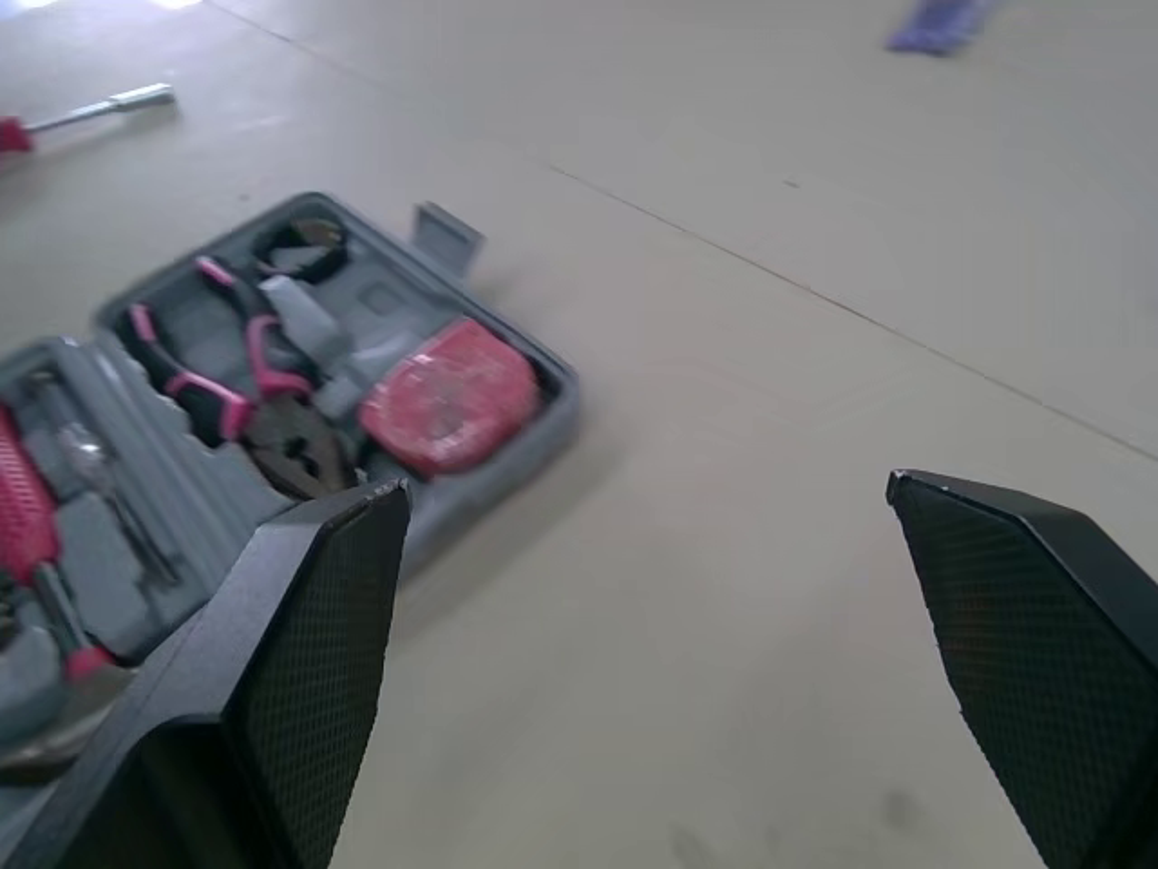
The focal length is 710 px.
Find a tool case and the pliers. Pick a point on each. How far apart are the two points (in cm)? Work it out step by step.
Tool case: at (194, 498), depth ~ 23.4 cm
Pliers: at (292, 442), depth ~ 24.7 cm
Offset across the image ~ 3.3 cm
Depth offset = 24.7 - 23.4 = 1.3 cm
Straight-line distance = sqrt(offset across the image**2 + depth offset**2) = sqrt(3.3**2 + 1.3**2) = 3.5 cm
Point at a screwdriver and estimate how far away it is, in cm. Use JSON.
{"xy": [158, 95], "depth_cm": 45.8}
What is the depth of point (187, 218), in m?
0.373
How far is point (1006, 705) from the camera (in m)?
0.076
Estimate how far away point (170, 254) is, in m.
0.353
